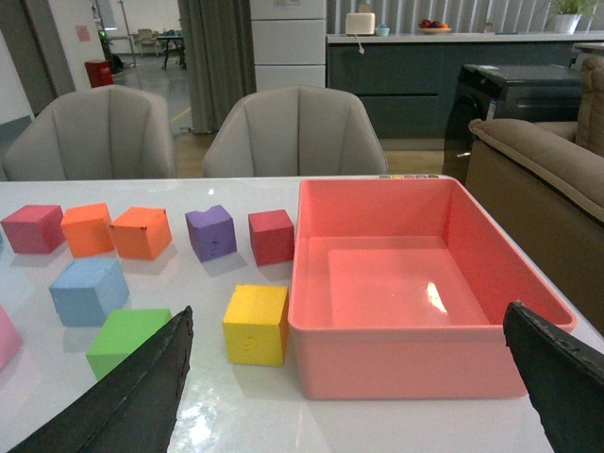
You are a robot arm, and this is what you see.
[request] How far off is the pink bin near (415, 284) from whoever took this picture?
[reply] It's 52.8 centimeters away.
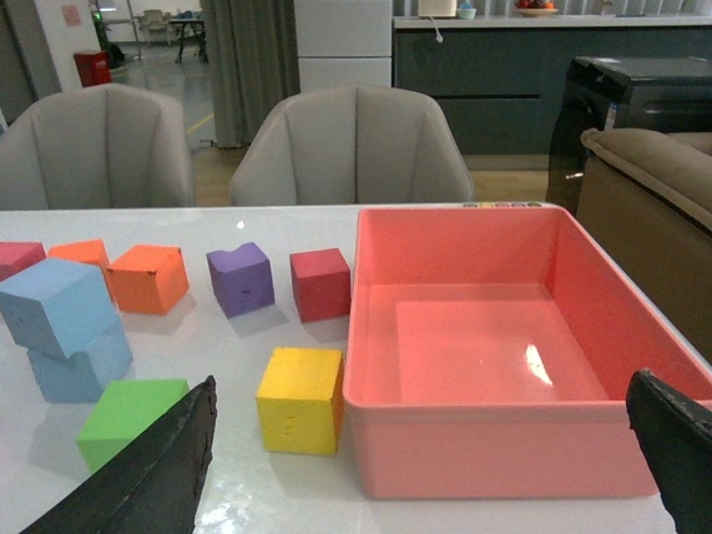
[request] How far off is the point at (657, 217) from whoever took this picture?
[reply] It's 132.9 centimeters away.
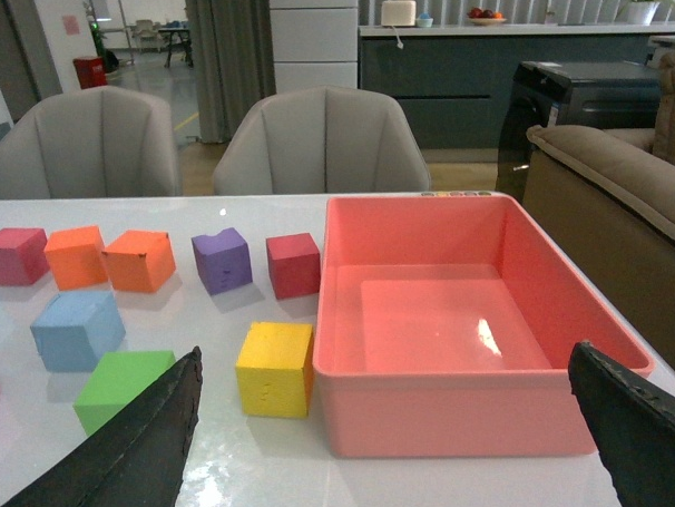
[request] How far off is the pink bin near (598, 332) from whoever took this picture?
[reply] It's 37.8 centimeters away.
